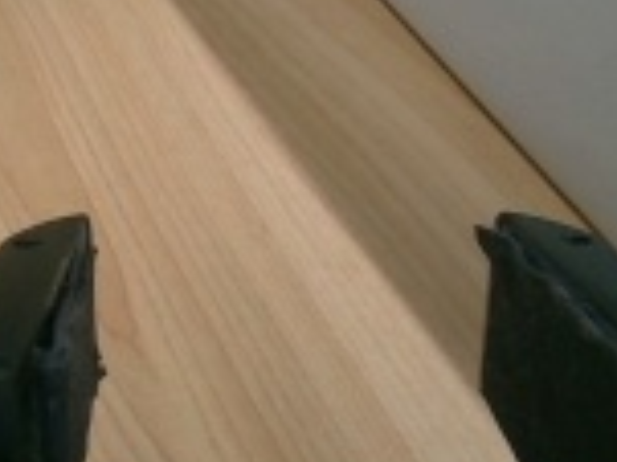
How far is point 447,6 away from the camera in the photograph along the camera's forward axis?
0.666 feet

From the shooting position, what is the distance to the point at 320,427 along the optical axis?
18.4 cm

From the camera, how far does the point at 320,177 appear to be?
0.687 feet

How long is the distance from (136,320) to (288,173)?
5.0 cm

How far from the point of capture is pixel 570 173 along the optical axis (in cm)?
19.9

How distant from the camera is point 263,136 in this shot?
21.4 cm

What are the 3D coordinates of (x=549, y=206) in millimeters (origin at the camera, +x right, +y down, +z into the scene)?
(54, -6, 209)

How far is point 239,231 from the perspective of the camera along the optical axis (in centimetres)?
20.3

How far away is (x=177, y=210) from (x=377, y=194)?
0.152 feet

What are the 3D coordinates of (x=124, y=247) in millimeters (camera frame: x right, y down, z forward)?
(-42, 4, 200)

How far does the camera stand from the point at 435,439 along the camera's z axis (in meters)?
0.184

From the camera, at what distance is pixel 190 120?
0.705 ft

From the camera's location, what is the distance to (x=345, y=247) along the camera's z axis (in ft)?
0.663

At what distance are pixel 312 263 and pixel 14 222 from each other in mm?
70

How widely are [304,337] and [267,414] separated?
0.061ft

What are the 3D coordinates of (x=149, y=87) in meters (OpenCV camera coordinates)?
(-0.040, -0.036, 0.219)
